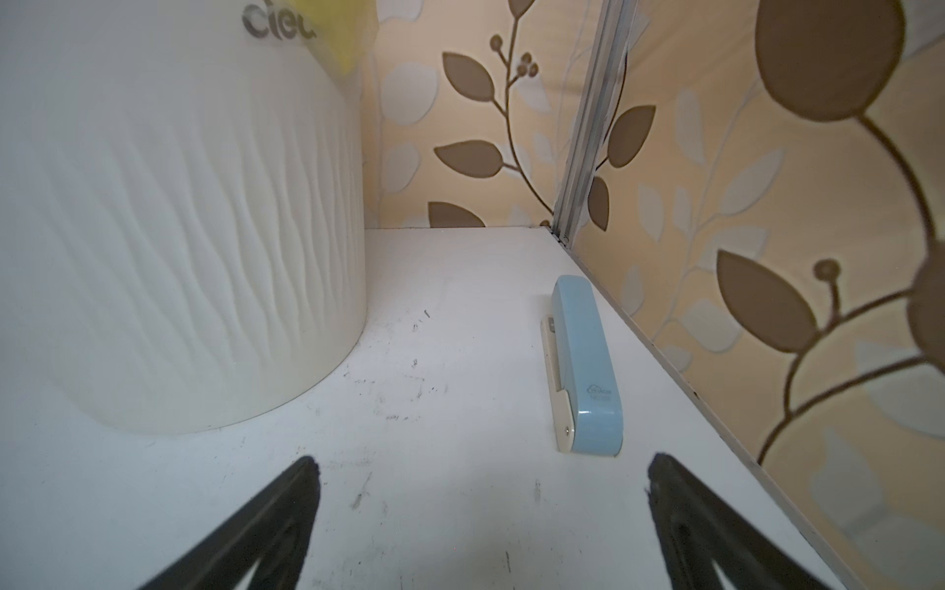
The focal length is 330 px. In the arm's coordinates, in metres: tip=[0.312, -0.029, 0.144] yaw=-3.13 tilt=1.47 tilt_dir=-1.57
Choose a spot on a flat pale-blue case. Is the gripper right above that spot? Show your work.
Flat pale-blue case: at (588, 368)
Spot straight below the gripper: below the picture
Gap right in the picture ~ 0.089 m
Gap up in the picture ~ 0.125 m
Picture right, in the arm's axes = (cos(yaw), sin(yaw)) = (cos(-3.13), sin(-3.13)) = (-1.000, -0.012)
Picture up, in the arm's axes = (-sin(yaw), cos(yaw)) = (0.012, -1.000)
Move = gap right * picture right + gap up * picture up = 0.089 * (-1.000, -0.012) + 0.125 * (0.012, -1.000) = (-0.087, -0.126) m
Goal = tip + move = (0.312, -0.029) + (-0.087, -0.126) = (0.225, -0.155) m
Distance to move = sqrt((-0.087)**2 + (-0.126)**2) = 0.153 m
Lined up (within 0.02 m)? 0.153 >= 0.02, so no
